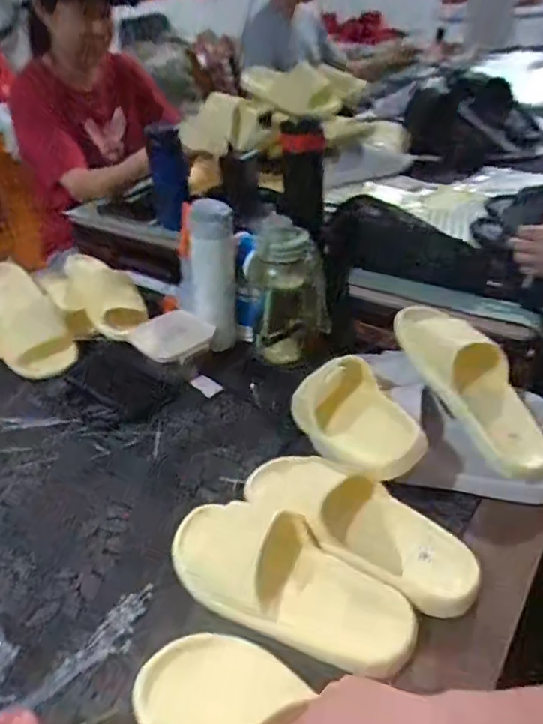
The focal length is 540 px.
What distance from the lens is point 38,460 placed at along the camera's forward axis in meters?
0.693

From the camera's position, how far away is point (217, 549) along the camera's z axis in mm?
533

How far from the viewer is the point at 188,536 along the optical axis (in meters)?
0.555

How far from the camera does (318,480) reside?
0.568 meters

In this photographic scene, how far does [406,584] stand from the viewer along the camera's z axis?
1.611ft

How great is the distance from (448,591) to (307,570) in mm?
129

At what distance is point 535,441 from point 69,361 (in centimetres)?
67.4

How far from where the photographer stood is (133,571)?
21.53 inches

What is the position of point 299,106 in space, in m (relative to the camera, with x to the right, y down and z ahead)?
(0.070, -0.633, 1.325)

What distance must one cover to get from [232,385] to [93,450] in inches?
8.31

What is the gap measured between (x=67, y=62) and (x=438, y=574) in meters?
1.479

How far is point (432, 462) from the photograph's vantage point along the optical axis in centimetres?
60.3

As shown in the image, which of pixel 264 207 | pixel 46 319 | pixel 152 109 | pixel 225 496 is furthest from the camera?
pixel 152 109

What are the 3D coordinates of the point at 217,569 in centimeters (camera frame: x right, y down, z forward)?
(-5.3, 20.0, 51.8)

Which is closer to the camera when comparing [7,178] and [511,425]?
[511,425]

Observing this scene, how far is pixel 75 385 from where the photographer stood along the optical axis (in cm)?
80.4

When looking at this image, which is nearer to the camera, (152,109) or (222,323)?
(222,323)

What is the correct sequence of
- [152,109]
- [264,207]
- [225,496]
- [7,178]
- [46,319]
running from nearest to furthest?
[225,496] → [46,319] → [264,207] → [152,109] → [7,178]

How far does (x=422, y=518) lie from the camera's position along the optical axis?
1.812 ft

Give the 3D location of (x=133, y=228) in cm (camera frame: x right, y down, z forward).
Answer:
(-27.7, -26.8, 108.0)

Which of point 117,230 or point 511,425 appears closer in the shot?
point 511,425

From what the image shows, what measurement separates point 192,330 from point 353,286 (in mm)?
257

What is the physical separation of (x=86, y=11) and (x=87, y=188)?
39.9 centimetres
